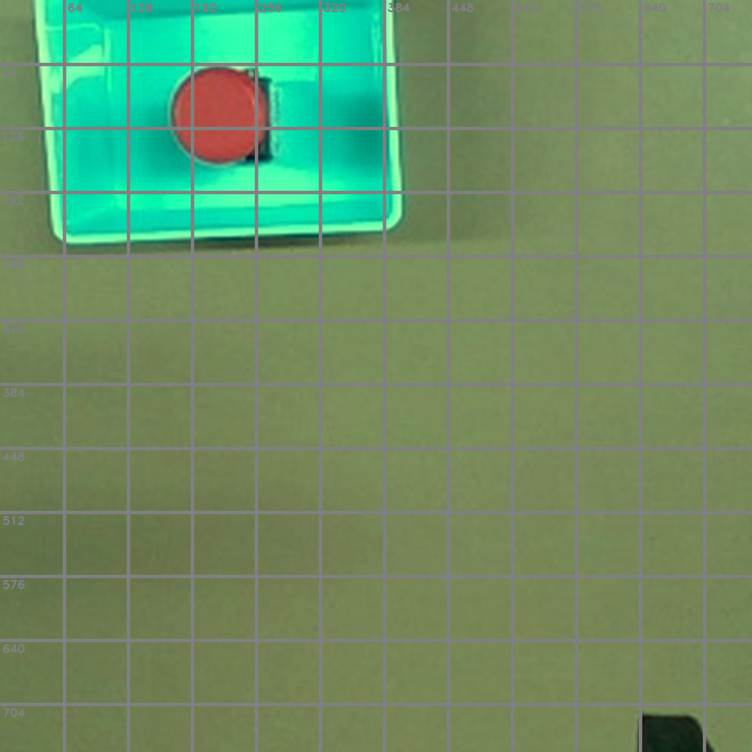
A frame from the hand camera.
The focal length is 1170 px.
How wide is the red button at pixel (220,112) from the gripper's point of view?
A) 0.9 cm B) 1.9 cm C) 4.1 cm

C

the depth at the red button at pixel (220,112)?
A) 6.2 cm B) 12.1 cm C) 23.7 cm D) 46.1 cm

D

